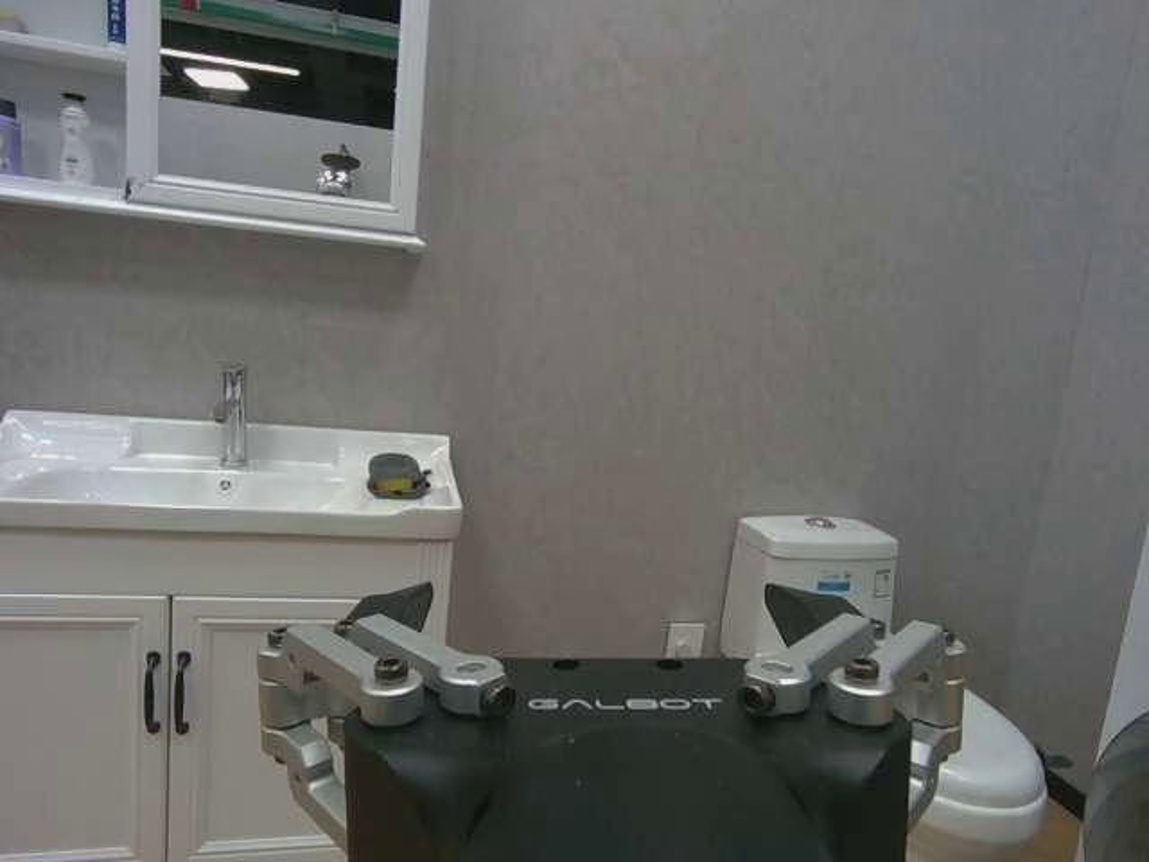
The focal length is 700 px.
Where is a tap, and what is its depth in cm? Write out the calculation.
Position in the image: (234, 413)
Opposite edges: (234, 365), (234, 467)
Size in pixels = 467 - 365 = 102 px
Actual size ≈ 19.3 cm
Depth = focal length × actual size / size in pixels = 700 × 19.3 / 102 = 132.5 cm
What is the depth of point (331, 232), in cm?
125.2
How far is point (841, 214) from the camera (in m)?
1.58
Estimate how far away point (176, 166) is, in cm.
120.4
